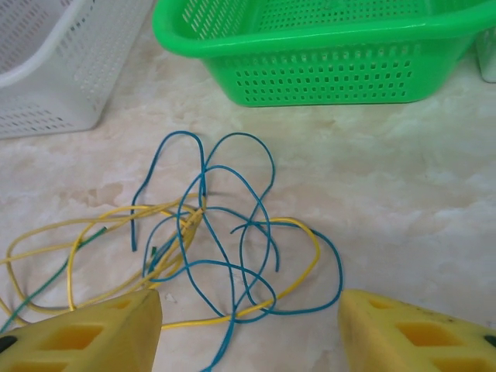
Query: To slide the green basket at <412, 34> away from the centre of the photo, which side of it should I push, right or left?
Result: Left
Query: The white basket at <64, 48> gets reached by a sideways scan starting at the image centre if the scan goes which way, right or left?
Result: Left
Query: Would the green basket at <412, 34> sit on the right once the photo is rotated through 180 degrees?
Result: No
